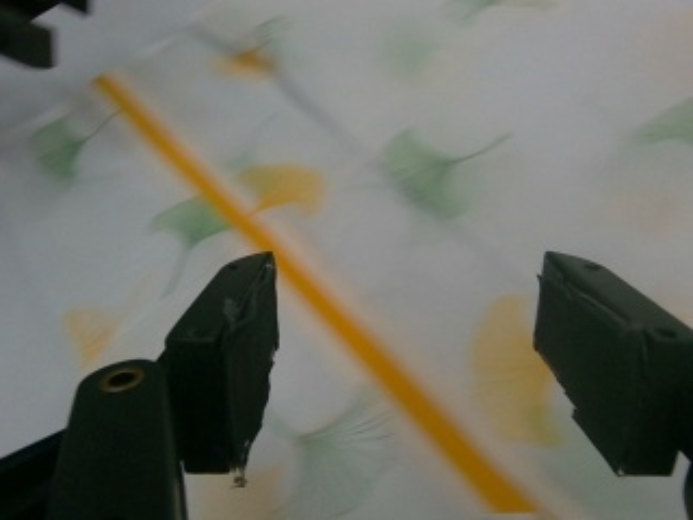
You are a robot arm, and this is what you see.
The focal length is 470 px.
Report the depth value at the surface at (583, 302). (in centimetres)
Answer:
8.0 centimetres
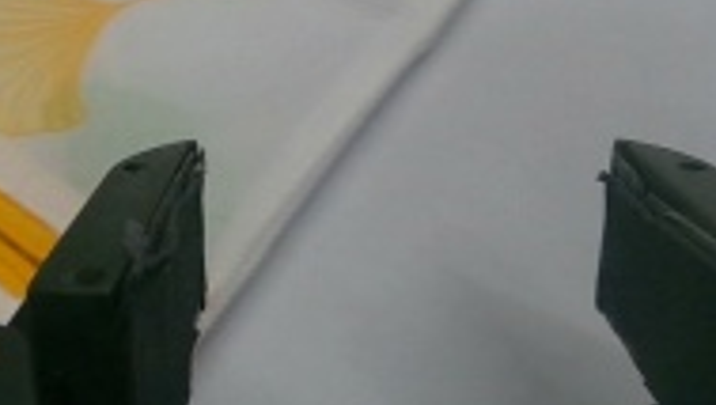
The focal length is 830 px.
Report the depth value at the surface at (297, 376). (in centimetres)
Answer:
12.8 centimetres
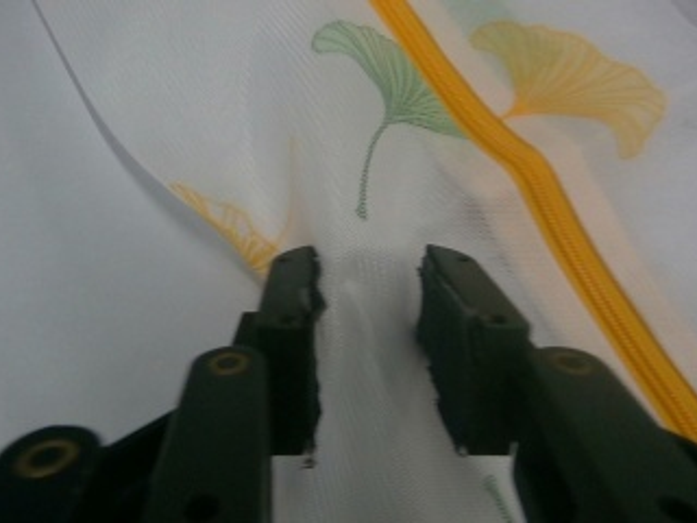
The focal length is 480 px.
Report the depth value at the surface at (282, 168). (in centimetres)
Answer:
11.2 centimetres
